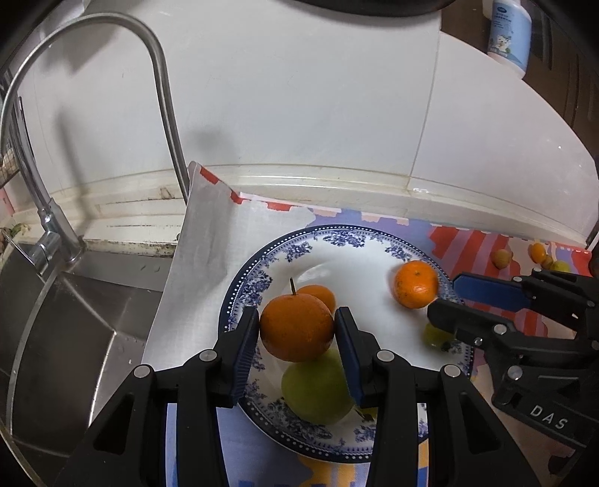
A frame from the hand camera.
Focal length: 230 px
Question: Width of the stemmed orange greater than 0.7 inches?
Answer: Yep.

